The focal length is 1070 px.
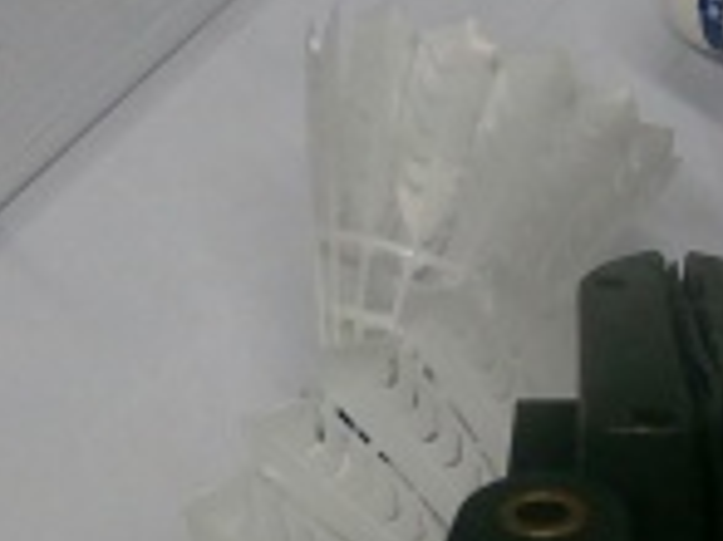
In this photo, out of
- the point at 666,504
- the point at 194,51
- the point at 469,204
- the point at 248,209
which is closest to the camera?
the point at 666,504

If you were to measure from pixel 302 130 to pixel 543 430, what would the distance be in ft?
0.47

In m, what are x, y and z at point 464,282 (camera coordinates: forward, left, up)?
(0.155, -0.015, -0.002)

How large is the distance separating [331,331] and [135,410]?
0.175ft

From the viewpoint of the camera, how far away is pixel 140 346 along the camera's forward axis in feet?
0.69

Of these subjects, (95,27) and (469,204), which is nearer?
(469,204)

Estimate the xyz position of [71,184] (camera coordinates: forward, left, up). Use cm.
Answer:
(23.3, 5.7, 1.7)

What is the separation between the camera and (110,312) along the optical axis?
8.47 inches

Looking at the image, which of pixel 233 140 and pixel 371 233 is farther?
pixel 233 140

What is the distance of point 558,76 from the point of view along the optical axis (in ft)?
0.47

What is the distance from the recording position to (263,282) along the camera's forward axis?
20.9cm

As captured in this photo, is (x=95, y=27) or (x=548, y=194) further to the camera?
(x=95, y=27)

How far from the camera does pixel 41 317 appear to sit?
8.63 inches

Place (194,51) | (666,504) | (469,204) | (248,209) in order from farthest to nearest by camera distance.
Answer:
(194,51)
(248,209)
(469,204)
(666,504)

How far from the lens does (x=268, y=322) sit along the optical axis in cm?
20.5

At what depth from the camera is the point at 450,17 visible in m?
0.23

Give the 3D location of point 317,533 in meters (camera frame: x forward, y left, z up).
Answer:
(0.160, 0.006, -0.039)

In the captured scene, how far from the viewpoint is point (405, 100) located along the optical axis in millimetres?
150

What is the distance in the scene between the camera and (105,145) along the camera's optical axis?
23.5 cm

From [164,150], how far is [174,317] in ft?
0.13

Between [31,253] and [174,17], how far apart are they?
6.0 centimetres

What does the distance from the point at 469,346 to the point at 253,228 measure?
0.07 metres

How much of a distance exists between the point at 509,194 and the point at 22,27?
0.486ft
